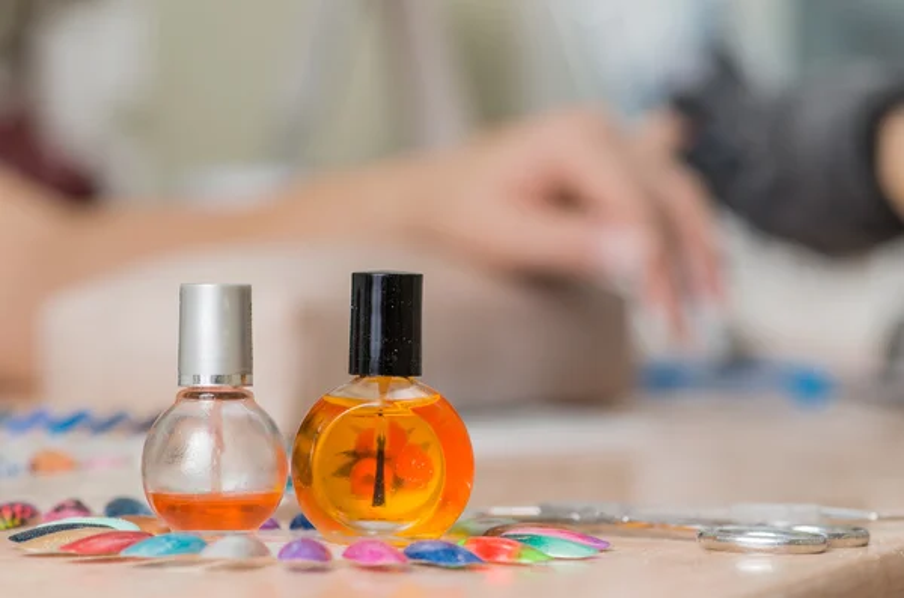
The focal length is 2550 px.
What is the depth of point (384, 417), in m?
0.657
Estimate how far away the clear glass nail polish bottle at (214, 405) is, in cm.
66.6
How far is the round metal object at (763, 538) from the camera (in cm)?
66.3
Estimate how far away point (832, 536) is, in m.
0.668
